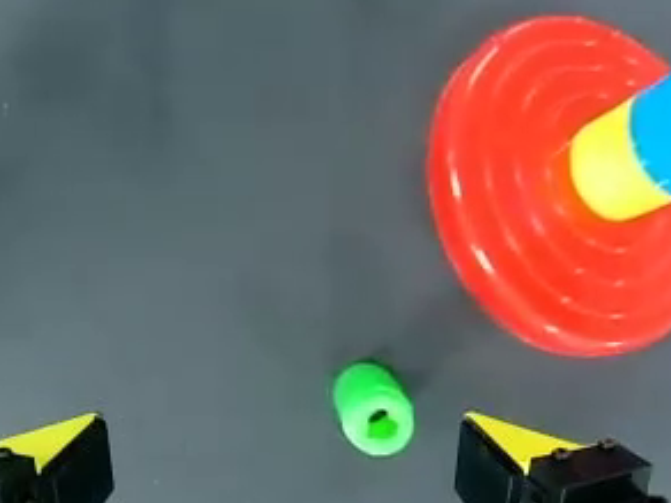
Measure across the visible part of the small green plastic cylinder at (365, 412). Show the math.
Actual span ≈ 2.4 cm
Opposite edges: (341, 425), (404, 393)
Span in the image = sqrt((404 - 341)^2 + (425 - 393)^2) = 71 px
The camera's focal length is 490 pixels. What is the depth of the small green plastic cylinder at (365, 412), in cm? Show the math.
Distance from the camera = focal length * actual span / span in the image = 490 * 2.4 / 71 = 16.6 cm
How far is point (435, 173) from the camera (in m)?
0.206
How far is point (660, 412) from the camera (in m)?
0.197
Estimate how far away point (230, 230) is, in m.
0.218
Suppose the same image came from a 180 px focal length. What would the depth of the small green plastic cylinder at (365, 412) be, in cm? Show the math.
Distance from the camera = focal length * actual span / span in the image = 180 * 2.4 / 71 = 6.1 cm
